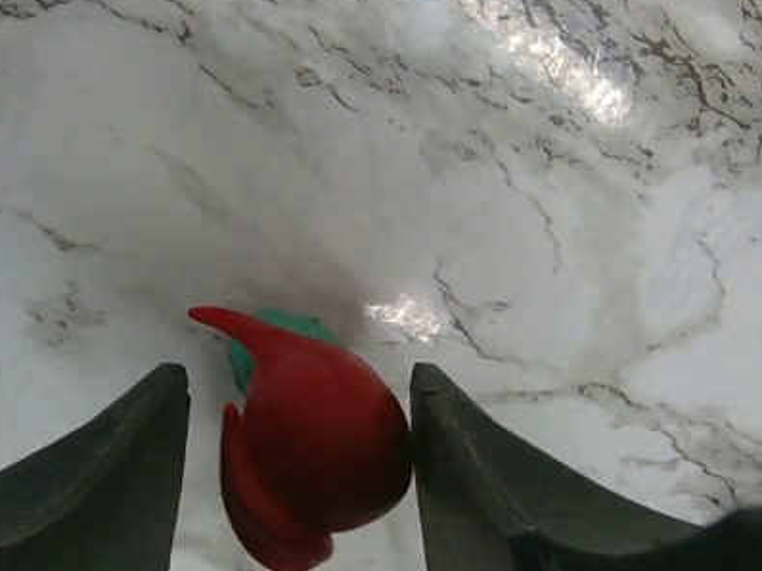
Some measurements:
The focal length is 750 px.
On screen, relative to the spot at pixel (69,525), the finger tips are higher.
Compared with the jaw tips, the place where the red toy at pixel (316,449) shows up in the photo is lower.
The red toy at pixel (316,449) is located 2 cm from the end effector's fingertips.
